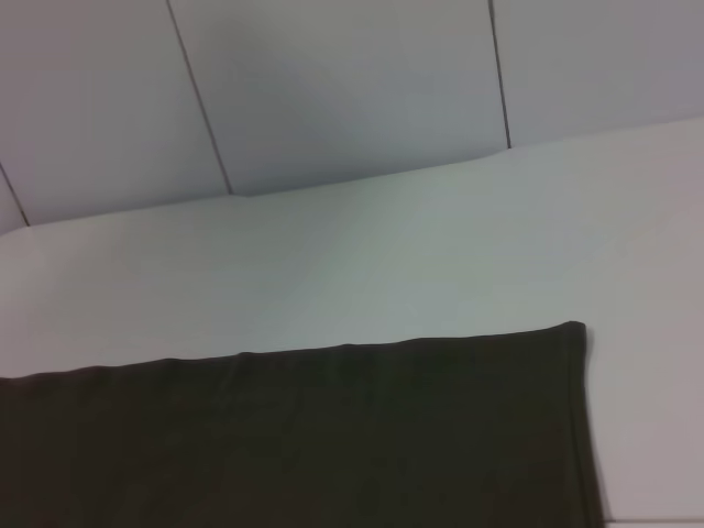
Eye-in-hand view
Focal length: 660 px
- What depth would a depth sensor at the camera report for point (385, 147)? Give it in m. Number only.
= 0.869
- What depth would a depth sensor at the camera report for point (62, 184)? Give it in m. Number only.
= 1.012
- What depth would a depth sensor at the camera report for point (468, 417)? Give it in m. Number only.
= 0.402
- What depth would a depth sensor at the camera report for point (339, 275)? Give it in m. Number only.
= 0.633
